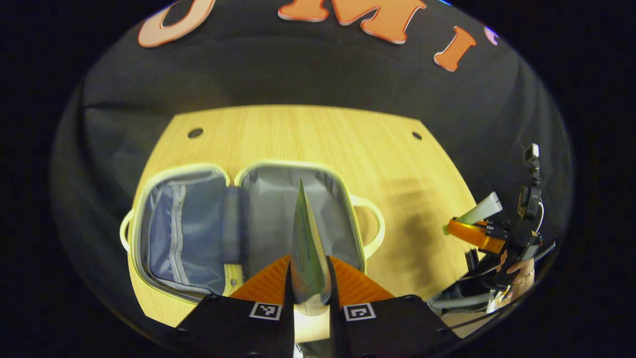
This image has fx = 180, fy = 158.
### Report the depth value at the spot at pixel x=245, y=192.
13.5 in

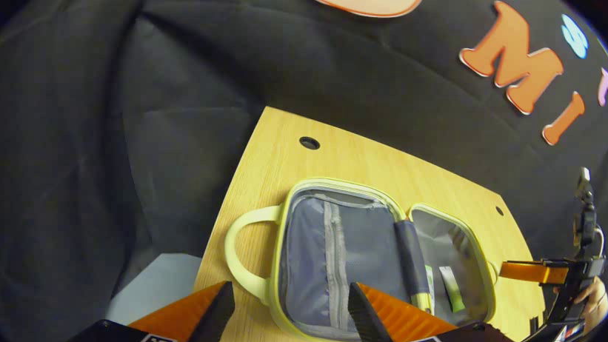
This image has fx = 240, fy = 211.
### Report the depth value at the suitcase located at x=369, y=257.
13.7 in

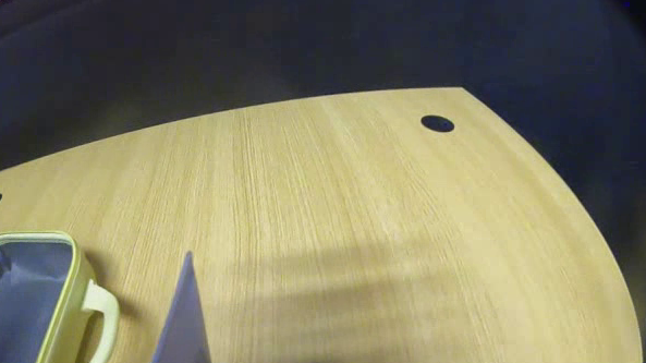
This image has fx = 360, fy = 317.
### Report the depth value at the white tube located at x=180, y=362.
3.5 in

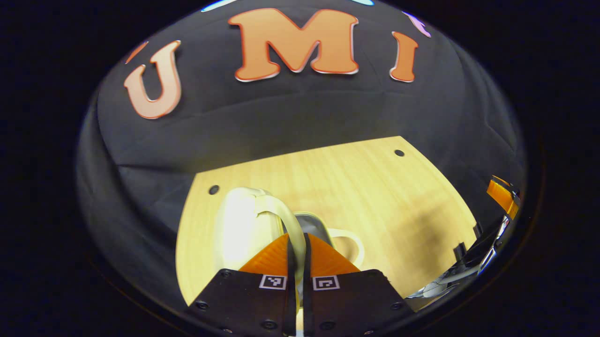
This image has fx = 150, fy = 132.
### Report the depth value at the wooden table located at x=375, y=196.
19.6 in

